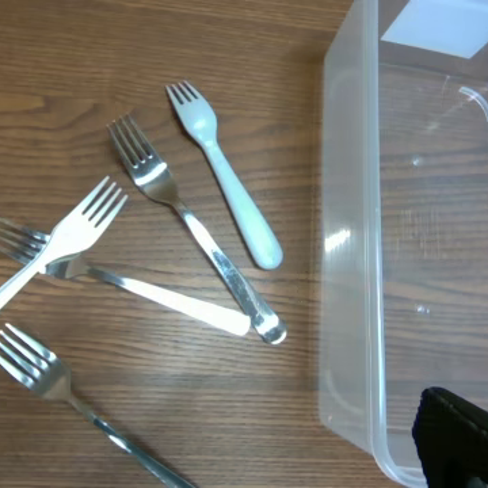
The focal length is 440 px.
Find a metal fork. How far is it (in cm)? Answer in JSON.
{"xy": [149, 171], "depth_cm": 31.5}
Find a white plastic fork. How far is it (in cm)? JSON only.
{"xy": [194, 110], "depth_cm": 32.7}
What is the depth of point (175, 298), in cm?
30.3
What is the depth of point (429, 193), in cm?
35.3
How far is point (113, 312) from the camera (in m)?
0.296
